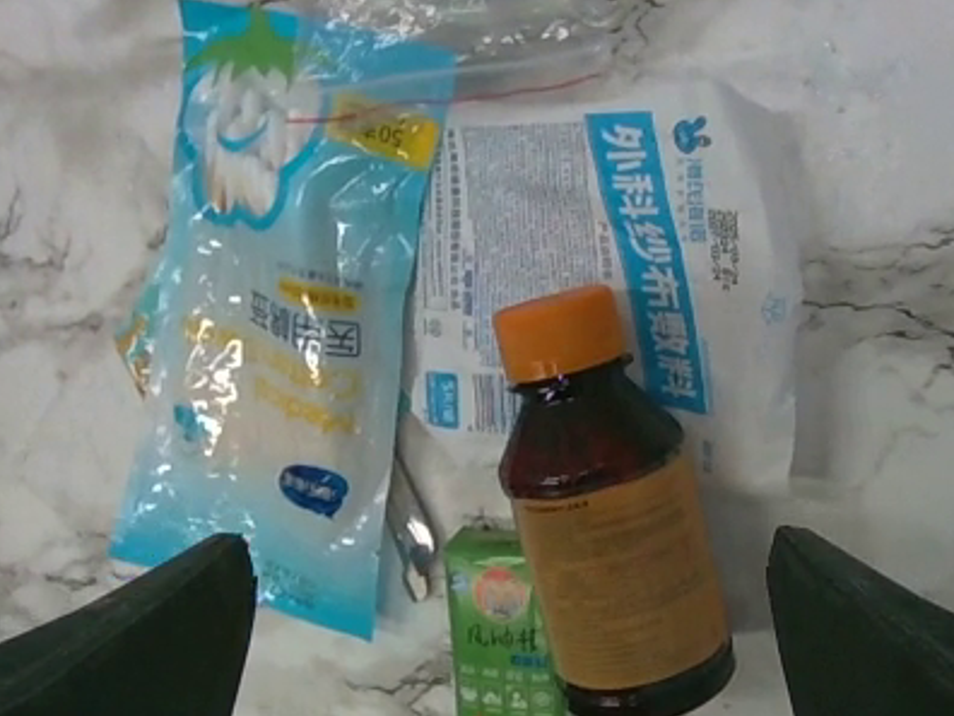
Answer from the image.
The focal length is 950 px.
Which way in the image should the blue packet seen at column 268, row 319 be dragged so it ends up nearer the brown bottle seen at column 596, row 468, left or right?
right
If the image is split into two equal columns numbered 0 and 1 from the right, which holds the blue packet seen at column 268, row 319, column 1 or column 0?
column 1
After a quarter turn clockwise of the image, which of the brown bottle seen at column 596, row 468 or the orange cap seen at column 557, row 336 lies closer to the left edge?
the brown bottle
